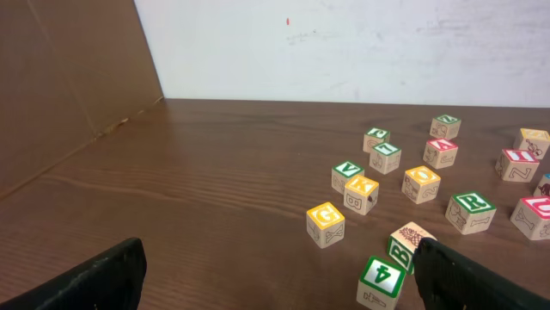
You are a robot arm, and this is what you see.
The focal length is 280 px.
Lining my fingers up with the yellow-faced cube at <421, 181> takes a sideways move of seventeen centimetres right.
Along the tool axis, the yellow-faced cube at <421, 181> sits beyond the tool tip by twenty-one centimetres.
